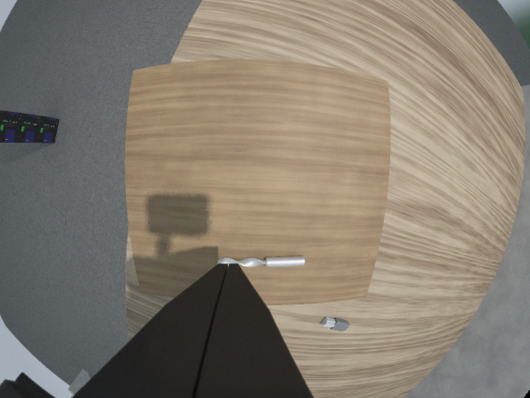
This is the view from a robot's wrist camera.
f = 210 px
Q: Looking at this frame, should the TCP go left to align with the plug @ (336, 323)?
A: no
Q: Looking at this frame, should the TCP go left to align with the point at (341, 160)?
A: no
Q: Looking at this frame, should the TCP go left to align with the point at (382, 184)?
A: no
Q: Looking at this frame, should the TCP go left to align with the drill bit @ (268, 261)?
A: no
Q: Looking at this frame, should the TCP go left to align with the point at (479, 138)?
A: no
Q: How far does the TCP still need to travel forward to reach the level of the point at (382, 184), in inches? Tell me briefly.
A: The approach depth from the fingertips to the point at (382, 184) is about 3.1 inches.
